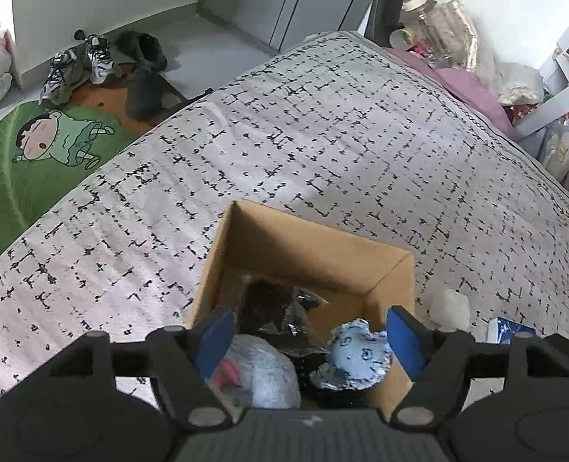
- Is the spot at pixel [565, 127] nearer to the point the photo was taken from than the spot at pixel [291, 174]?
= No.
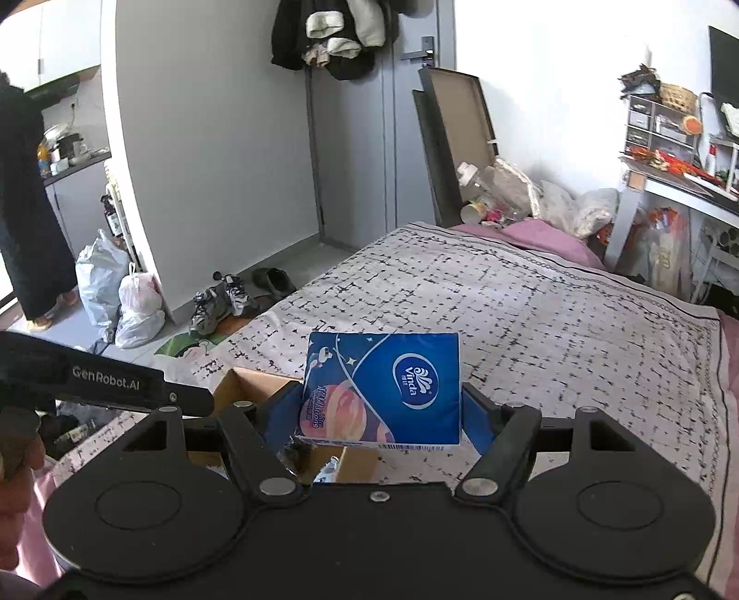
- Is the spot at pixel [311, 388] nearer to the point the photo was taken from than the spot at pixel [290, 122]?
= Yes.
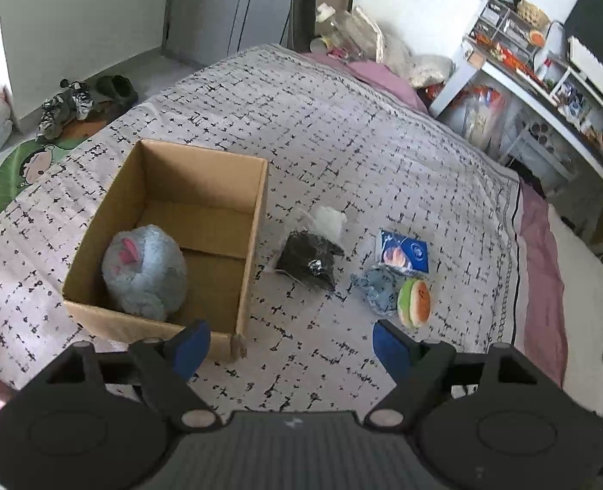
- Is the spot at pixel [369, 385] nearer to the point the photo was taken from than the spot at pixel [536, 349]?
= Yes.
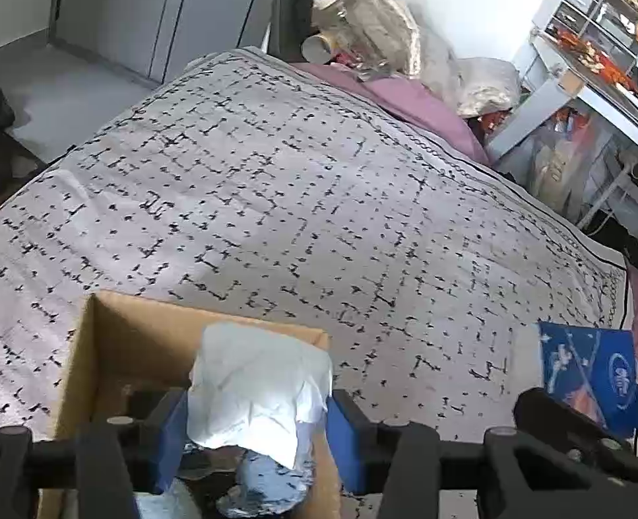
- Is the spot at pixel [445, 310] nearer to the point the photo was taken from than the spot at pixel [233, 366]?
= No.
